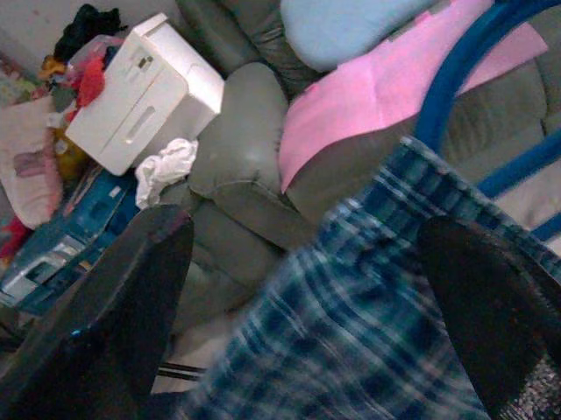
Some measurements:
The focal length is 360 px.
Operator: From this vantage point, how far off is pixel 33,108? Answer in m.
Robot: 1.06 m
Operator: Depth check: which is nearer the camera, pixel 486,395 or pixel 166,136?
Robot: pixel 486,395
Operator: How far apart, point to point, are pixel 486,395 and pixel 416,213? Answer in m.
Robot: 0.05 m
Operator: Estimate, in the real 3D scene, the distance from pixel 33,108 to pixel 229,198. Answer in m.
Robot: 0.70 m
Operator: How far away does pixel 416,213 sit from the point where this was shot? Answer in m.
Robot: 0.11 m
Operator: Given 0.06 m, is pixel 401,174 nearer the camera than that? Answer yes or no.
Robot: no
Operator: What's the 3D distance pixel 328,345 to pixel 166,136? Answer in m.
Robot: 0.95 m
